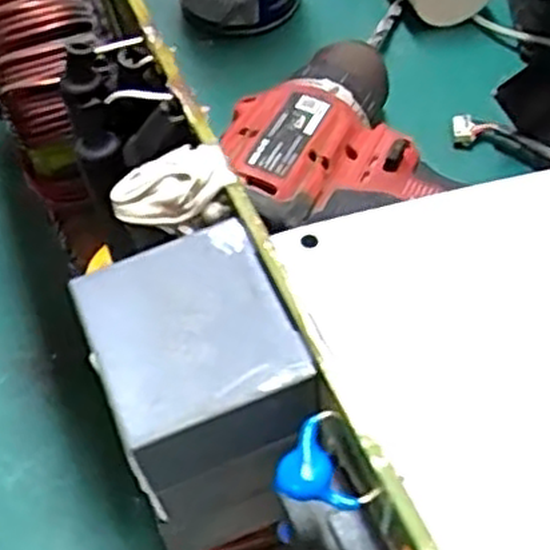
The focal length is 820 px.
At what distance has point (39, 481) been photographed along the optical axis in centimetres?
29.7

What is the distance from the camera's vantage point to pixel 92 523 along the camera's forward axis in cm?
28.7

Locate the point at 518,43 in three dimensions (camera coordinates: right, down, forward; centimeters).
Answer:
(12.2, -11.6, 42.4)

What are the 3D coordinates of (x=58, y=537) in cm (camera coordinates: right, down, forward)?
(-7.6, 9.2, 28.4)

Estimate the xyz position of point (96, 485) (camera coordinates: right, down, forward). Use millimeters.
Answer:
(-65, 76, 295)

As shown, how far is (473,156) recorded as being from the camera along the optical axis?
1.291 feet

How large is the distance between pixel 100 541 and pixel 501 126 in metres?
0.25

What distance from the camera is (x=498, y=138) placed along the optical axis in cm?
38.3

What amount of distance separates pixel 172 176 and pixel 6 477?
220 millimetres

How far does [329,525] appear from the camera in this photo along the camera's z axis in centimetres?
10.0

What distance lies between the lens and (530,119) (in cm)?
37.8

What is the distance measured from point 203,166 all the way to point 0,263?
0.26 m

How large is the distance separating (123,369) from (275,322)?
0.02 m

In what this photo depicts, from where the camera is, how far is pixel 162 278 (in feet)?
0.35

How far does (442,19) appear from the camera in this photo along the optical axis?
1.430ft

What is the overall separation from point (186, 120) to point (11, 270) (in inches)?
9.83

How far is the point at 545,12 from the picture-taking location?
410 mm
